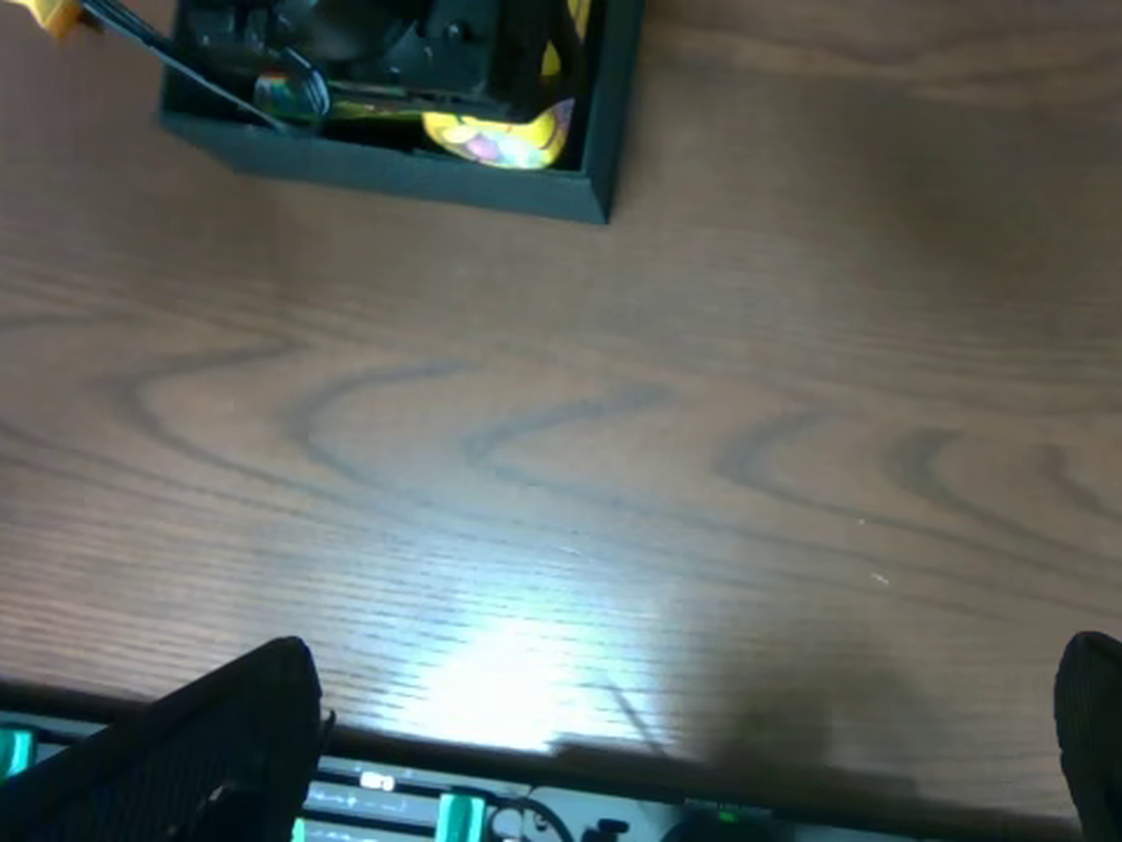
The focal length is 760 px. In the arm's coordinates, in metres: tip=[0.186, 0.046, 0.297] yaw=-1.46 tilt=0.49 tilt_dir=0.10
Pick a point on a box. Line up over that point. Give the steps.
Box: at (566, 190)
Going straight down, the gripper lands at: (677, 518)
Error right in the picture ≈ -0.054 m
Error up in the picture ≈ 0.160 m
Picture right, in the arm's axes = (cos(yaw), sin(yaw)) = (cos(-1.46), sin(-1.46)) = (0.111, -0.994)
Picture up, in the arm's axes = (-sin(yaw), cos(yaw)) = (0.994, 0.111)
Move = error right · picture right + error up · picture up = -0.054 · (0.111, -0.994) + 0.160 · (0.994, 0.111) = (0.153, 0.071) m
New position = tip + move = (0.186, 0.046) + (0.153, 0.071) = (0.339, 0.117) m
Length of the move = √(0.153² + 0.071²) = 0.169 m
Already lined up (within 0.02 m)? 0.169 ≥ 0.02, so no
